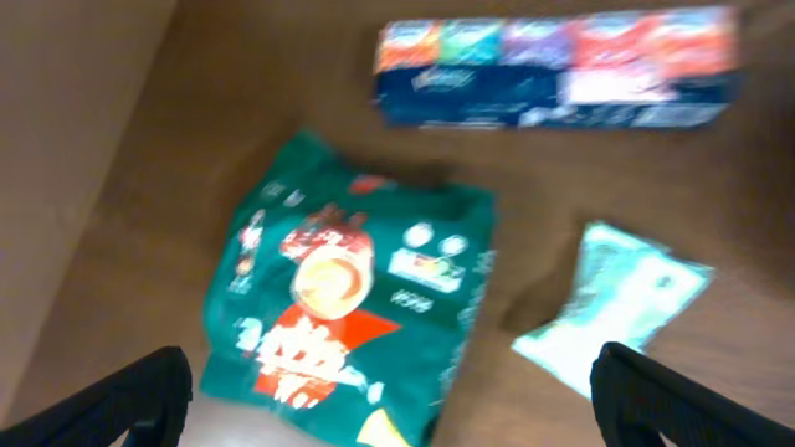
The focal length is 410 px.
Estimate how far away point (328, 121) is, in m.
0.411
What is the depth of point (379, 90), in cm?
34.9
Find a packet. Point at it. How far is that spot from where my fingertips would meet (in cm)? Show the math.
Where the fingertips would meet: at (394, 367), depth ≈ 9.5 cm
Packet: at (345, 292), depth ≈ 29.3 cm
Ahead = object depth - fingertip depth = 29.3 - 9.5 = 19.8 cm
Right of the fingertips ≈ -3.7 cm
Down from the fingertips ≈ 1.5 cm
Total distance = √(ahead² + right² + down²) = √(19.8² + (-3.7)² + 1.5²) = 20.2 cm
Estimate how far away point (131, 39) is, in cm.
45.3
